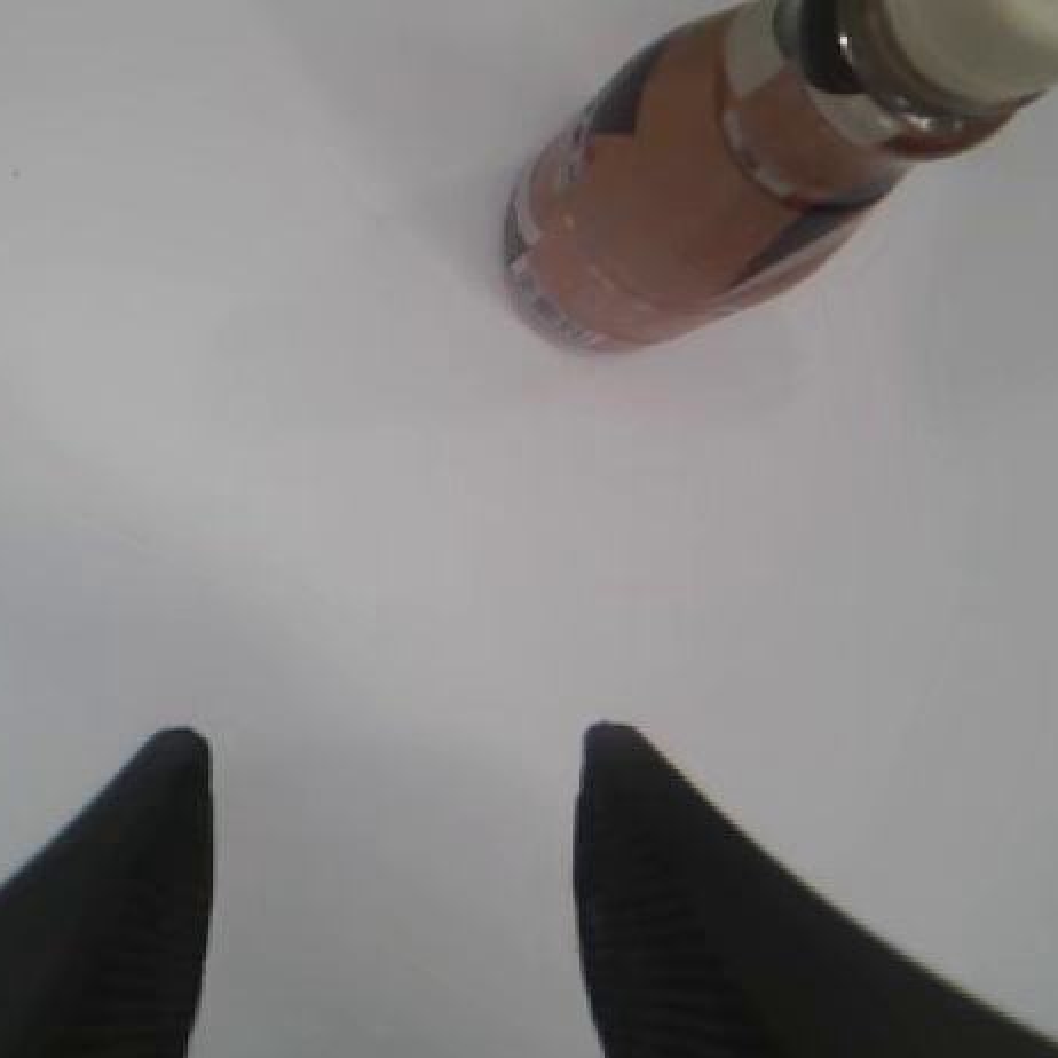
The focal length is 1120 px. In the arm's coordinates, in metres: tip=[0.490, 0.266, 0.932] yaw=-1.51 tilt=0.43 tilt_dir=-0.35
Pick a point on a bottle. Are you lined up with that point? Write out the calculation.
Bottle: at (733, 154)
Where the gripper would land: (271, 653)
Error right in the image ≈ 0.068 m
Error up in the image ≈ 0.094 m
Image right, in the arm's axes = (cos(yaw), sin(yaw)) = (cos(-1.51), sin(-1.51)) = (0.061, -0.998)
Image up, in the arm's axes = (-sin(yaw), cos(yaw)) = (0.998, 0.061)
Move = error right * image right + error up * image up = 0.068 * (0.061, -0.998) + 0.094 * (0.998, 0.061) = (0.098, -0.062) m
Goal = tip + move = (0.490, 0.266) + (0.098, -0.062) = (0.588, 0.204) m
Distance to move = sqrt(0.098^2 + (-0.062)^2) = 0.116 m
Lined up (within 0.02 m)? 0.116 >= 0.02, so no
